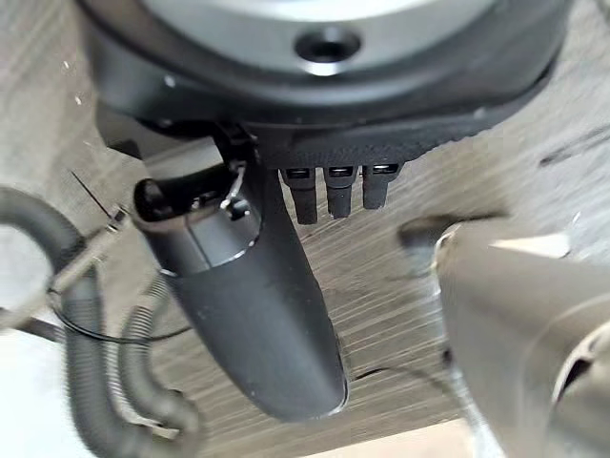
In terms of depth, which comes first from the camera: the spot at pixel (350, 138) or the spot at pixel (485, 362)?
The spot at pixel (350, 138)
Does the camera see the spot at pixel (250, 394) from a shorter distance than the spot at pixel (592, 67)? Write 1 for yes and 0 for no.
1
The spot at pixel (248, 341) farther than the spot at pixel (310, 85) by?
Approx. 2.8 cm
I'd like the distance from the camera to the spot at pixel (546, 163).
Approx. 51.3 cm
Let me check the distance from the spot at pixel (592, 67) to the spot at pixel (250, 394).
Approx. 71.7 cm
